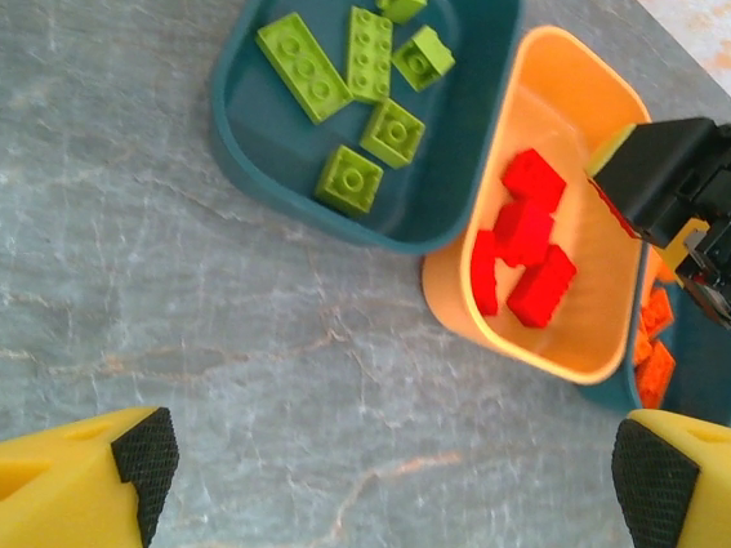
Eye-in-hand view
Please tell me how long the olive green lego at pixel [293, 50] is. [inches] Answer: 2.6
Which one's nearer, the olive green lego at pixel [293, 50] or the orange lego at pixel [656, 315]? Answer: olive green lego
